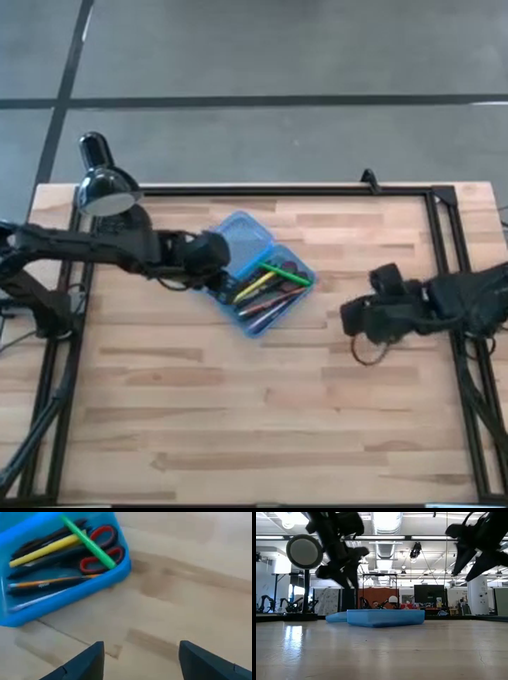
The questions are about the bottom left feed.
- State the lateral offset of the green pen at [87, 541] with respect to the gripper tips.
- Left: 0.065 meters
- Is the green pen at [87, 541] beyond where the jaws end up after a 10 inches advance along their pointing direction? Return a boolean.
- False
